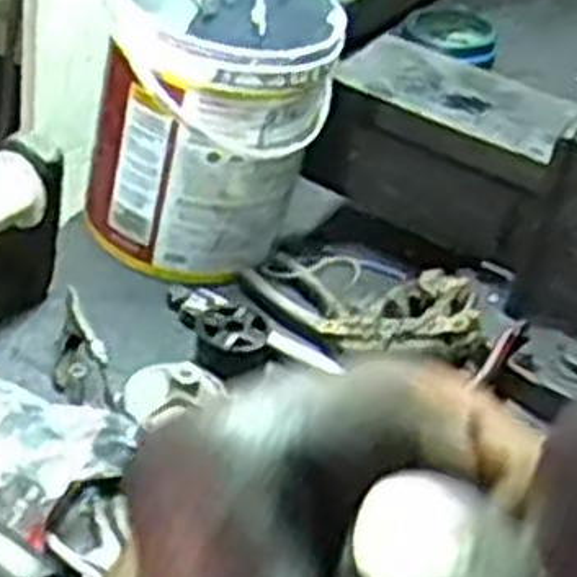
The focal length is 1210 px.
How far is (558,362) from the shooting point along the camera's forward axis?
34.39 inches

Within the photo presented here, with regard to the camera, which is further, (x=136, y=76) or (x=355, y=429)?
(x=136, y=76)

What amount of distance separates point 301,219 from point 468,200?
14.9cm

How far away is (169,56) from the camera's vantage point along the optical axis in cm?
82.0

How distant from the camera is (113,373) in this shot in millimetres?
801

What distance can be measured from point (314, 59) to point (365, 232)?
0.215 m

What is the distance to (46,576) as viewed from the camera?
16.11 inches

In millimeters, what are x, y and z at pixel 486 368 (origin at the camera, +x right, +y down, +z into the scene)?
(140, 57, 884)

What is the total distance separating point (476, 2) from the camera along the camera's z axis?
56.68 inches

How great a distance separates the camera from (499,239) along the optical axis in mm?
914

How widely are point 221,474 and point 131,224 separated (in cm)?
79.0

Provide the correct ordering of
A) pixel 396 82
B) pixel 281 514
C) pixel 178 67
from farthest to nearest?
pixel 396 82, pixel 178 67, pixel 281 514

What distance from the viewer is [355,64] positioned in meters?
0.944

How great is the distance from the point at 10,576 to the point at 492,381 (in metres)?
0.538

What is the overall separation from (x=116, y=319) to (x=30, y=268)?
0.073 meters

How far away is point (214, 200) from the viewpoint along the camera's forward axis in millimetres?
893

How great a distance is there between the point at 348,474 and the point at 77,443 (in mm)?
587

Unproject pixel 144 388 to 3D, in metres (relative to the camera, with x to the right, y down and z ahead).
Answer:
(-0.090, 0.062, 0.748)

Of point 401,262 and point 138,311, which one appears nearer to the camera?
point 138,311

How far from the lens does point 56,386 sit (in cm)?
82.4

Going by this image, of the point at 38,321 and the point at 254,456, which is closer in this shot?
the point at 254,456

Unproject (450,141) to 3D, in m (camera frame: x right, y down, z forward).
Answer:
(0.118, -0.108, 0.901)

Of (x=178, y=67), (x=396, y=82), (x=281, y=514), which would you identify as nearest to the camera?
(x=281, y=514)
